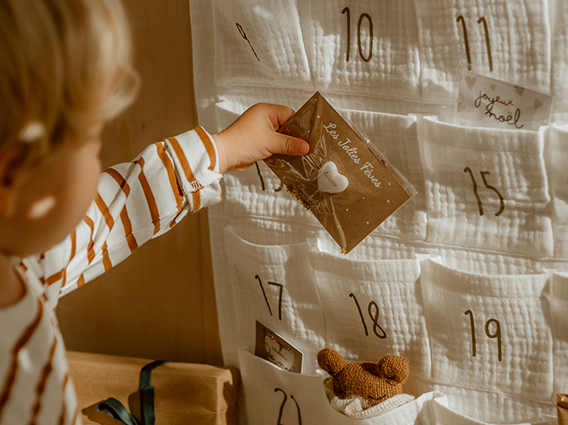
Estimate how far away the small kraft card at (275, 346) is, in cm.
104.0
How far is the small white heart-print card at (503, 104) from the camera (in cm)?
83.0
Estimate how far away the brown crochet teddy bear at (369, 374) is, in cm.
94.7
